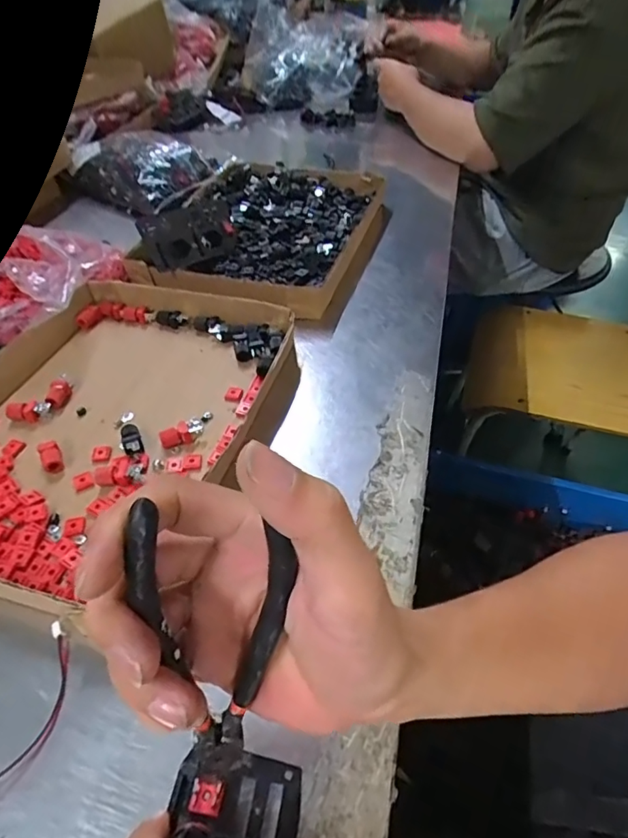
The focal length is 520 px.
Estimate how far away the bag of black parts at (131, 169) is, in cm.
74.5
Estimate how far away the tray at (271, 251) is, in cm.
62.6
